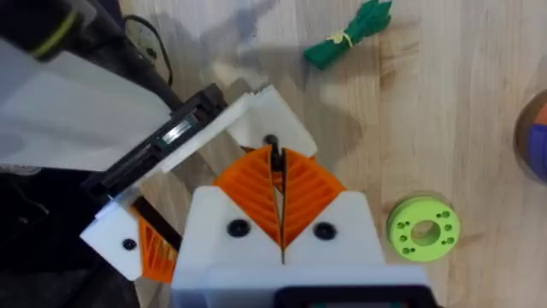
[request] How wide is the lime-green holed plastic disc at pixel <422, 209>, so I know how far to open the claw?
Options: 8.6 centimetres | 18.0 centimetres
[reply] 8.6 centimetres
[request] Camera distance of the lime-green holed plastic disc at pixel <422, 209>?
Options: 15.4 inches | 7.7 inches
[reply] 15.4 inches
